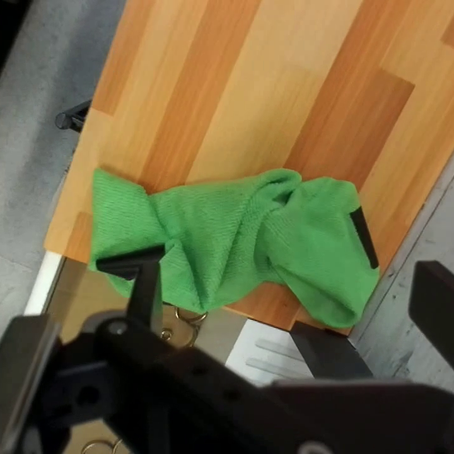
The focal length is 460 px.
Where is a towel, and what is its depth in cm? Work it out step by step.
Location: (271, 227)
Endpoints: (92, 224), (374, 255)
Apparent span = √((374 - 92)² + (255 - 224)²) = 284 px
True span ≈ 19.5 cm
Distance = focal length × true span / apparent span = 460 × 19.5 / 284 = 31.6 cm
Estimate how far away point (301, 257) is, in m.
0.313
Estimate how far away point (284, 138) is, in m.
0.314
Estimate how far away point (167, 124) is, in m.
0.306
